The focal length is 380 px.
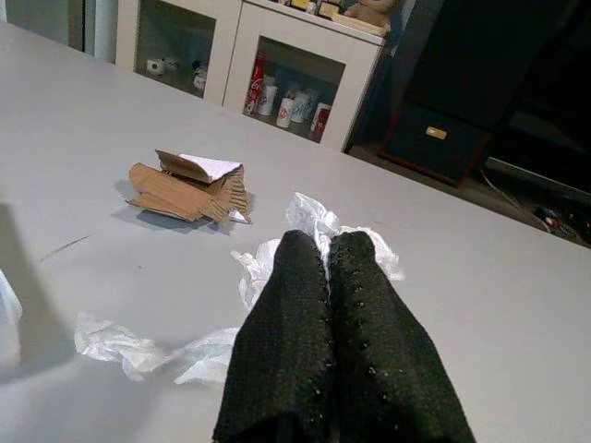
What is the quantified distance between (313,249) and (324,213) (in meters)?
0.03

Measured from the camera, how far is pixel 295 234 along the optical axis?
0.09 metres

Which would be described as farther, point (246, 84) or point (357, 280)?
point (246, 84)

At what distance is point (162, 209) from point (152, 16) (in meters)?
0.97

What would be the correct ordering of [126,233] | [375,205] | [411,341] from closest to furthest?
[411,341], [126,233], [375,205]

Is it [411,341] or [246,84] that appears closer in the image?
[411,341]

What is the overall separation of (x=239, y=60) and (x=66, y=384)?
3.112ft

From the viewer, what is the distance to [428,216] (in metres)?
0.48

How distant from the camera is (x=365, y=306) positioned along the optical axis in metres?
0.07

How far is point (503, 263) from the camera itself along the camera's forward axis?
422 mm

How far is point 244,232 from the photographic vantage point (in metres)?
0.33

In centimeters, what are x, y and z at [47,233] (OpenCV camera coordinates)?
(-16.8, 1.0, 25.2)

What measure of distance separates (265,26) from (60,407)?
953mm

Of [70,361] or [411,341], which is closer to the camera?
[411,341]

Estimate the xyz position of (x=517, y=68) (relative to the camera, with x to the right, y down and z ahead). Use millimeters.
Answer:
(508, -340, 841)

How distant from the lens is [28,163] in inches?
12.43

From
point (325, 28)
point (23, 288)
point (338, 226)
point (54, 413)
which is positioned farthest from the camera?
point (325, 28)

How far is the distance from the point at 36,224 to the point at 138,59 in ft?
3.20

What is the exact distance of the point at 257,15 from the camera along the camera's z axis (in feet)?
3.04

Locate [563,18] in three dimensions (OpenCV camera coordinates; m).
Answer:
(0.588, -0.435, 0.809)

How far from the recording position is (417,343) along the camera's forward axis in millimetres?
63

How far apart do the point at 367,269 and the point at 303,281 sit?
0.59 inches

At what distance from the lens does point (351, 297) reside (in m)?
0.07
